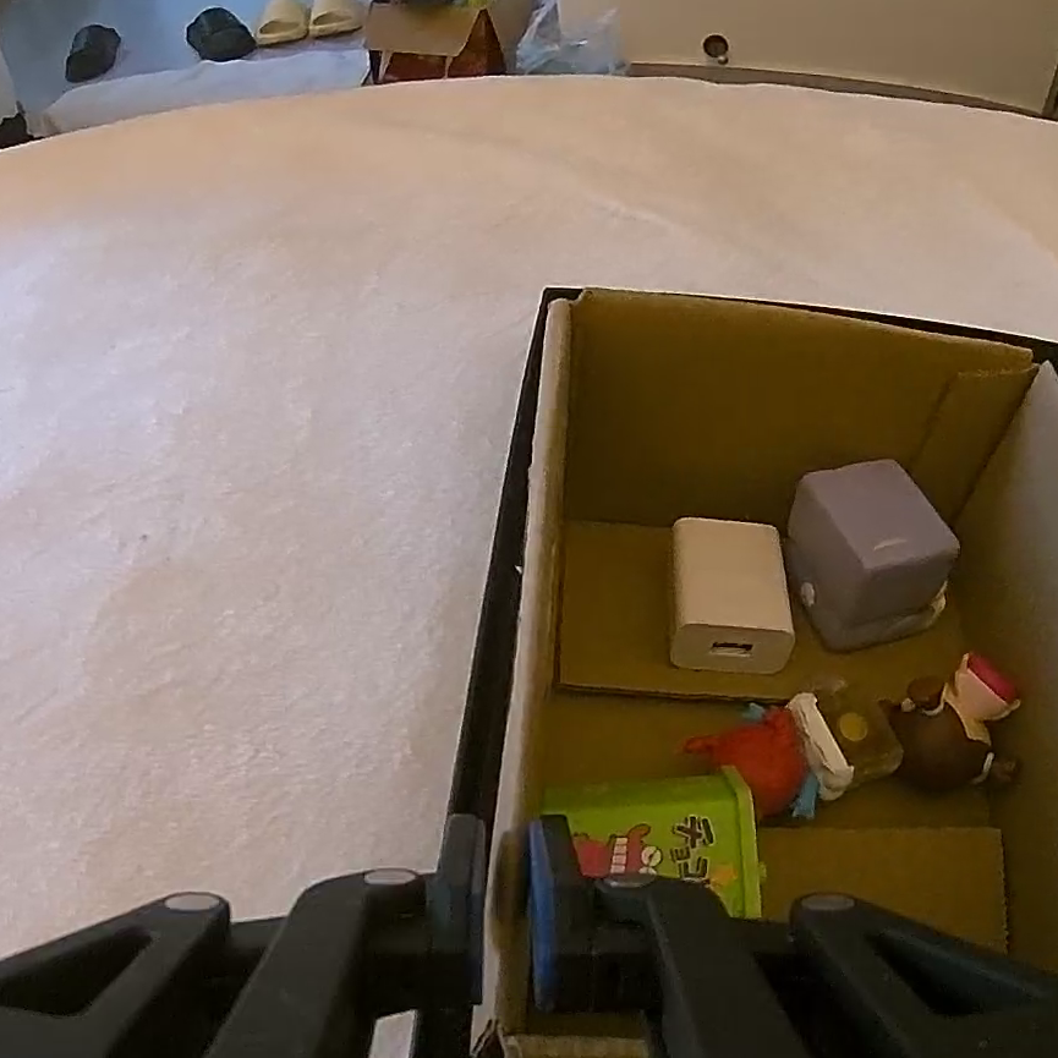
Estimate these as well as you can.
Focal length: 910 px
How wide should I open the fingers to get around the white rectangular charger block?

0.038 m.

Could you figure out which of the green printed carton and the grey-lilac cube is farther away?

The grey-lilac cube.

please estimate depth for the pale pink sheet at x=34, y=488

0.361 m.

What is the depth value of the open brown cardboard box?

0.264 m.

